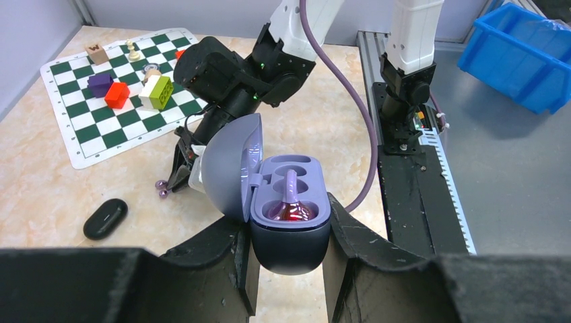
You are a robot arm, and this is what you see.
Does the black oval case at pixel column 102, row 223 span less than 0.05 meters in width?
Yes
To get the lilac charging case at pixel column 242, row 178 over to the black oval case at pixel column 102, row 223, would it have to go right or left in the image?
Left
Quick one: is the lilac charging case at pixel column 242, row 178 farther from the lens than the black oval case at pixel column 102, row 223, or closer?
Closer
